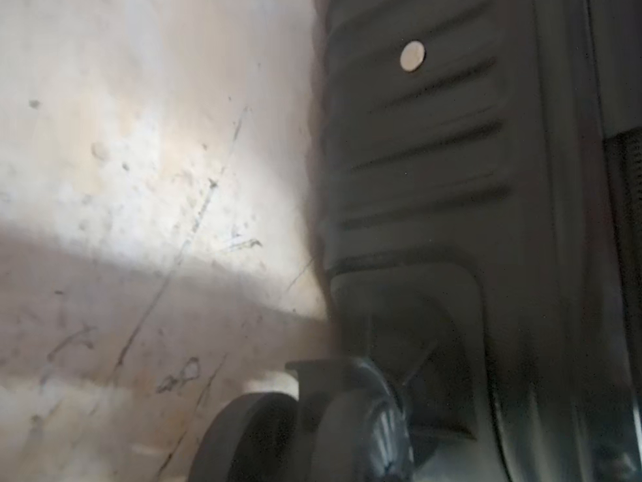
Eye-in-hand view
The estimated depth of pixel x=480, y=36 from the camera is one hundred forty-two millimetres.
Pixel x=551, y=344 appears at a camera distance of one hundred fourteen millimetres.
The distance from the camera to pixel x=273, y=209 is one hundred sixty-seven millimetres.
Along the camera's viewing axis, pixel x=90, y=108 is one hundred thirteen millimetres out.
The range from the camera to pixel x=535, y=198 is one hundred twenty-one millimetres.
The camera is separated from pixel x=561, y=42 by one hundred twenty-four millimetres.
